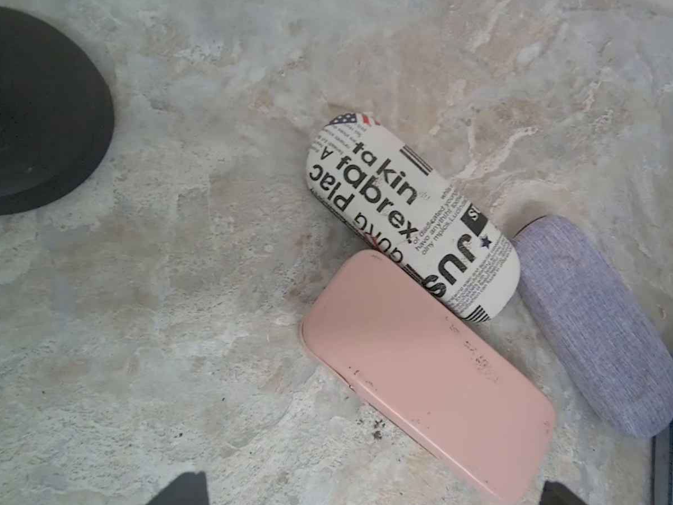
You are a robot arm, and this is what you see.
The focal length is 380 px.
Operator: What's the length of the vector from the spot at pixel (x=221, y=328) to the spot at pixel (x=108, y=68), in cm? Leave out the unit.
Robot: 16.8
Operator: From where this photo was taken, how far away is the spot at pixel (x=92, y=502), in cm? Leave out the unit.
Robot: 19.7
Operator: Depth reading at the spot at pixel (x=541, y=225), in cm? Leave out the unit.
Robot: 25.0
Operator: How far back from the lens is the spot at pixel (x=221, y=328), in cm? Leave out the unit.
Robot: 22.6
Operator: The spot at pixel (x=626, y=337) — depth, in cm? Leave out the unit.
Robot: 23.4
